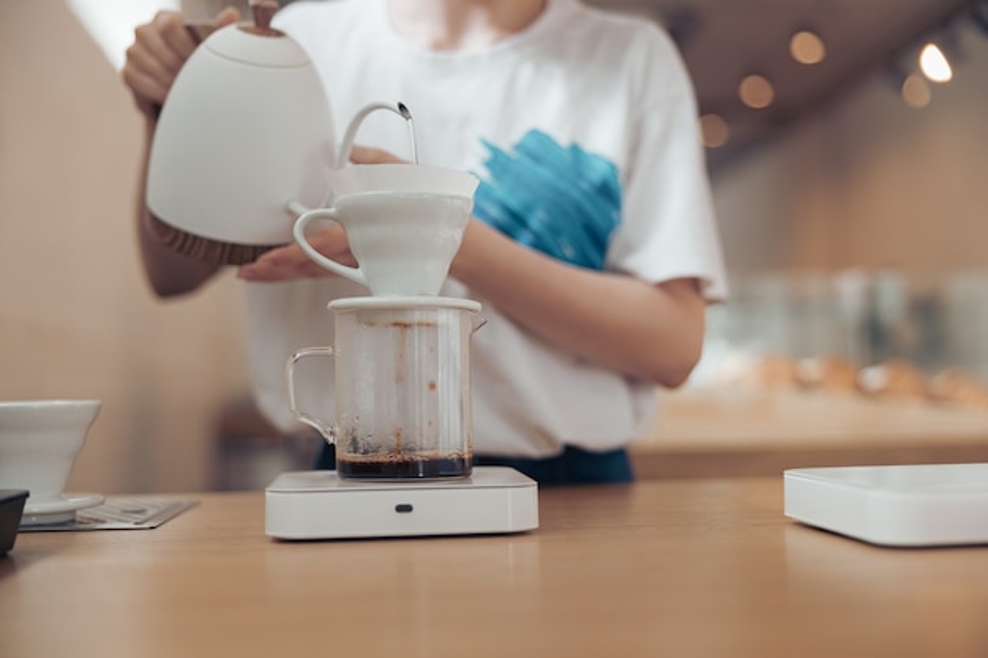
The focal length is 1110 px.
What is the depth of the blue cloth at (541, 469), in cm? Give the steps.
Edges: (315, 463), (632, 465)
Physical size ≈ 32.6 cm
Size in the image = √((632 - 315)² + (465 - 463)²) = 317 px
Depth = focal length × physical size / size in the image = 1110 × 32.6 / 317 = 114.2 cm
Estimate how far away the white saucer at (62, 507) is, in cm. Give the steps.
Edges: (24, 505), (102, 502)
Physical size ≈ 5.2 cm
Size in the image = √((102 - 24)² + (505 - 502)²) = 78 px
Depth = focal length × physical size / size in the image = 1110 × 5.2 / 78 = 74.0 cm
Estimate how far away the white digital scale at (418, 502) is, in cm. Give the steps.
Edges: (264, 507), (537, 500)
Physical size ≈ 15.7 cm
Size in the image = √((537 - 264)² + (507 - 500)²) = 273 px
Depth = focal length × physical size / size in the image = 1110 × 15.7 / 273 = 63.8 cm
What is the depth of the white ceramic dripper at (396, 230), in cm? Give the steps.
Edges: (293, 228), (465, 228)
Physical size ≈ 10.2 cm
Size in the image = 465 - 293 = 172 px
Depth = focal length × physical size / size in the image = 1110 × 10.2 / 172 = 65.8 cm
